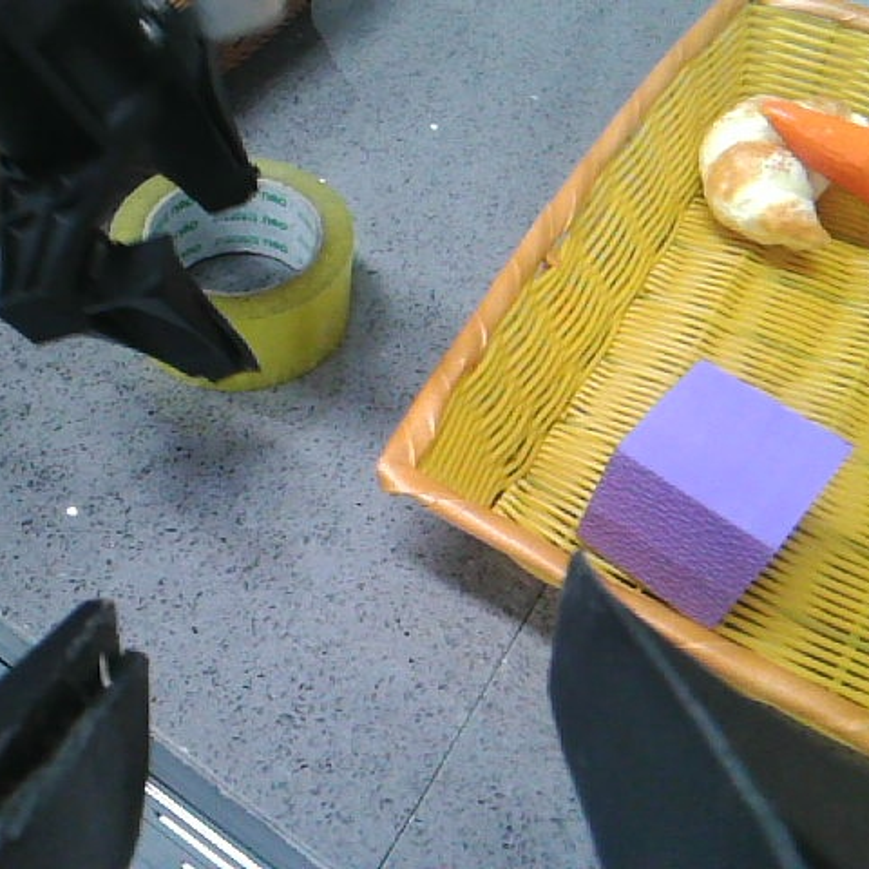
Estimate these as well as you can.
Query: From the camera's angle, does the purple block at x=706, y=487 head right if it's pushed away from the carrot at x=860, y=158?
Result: no
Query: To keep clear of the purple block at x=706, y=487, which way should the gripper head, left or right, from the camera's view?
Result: left
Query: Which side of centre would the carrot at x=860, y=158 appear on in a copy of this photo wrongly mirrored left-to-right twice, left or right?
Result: right
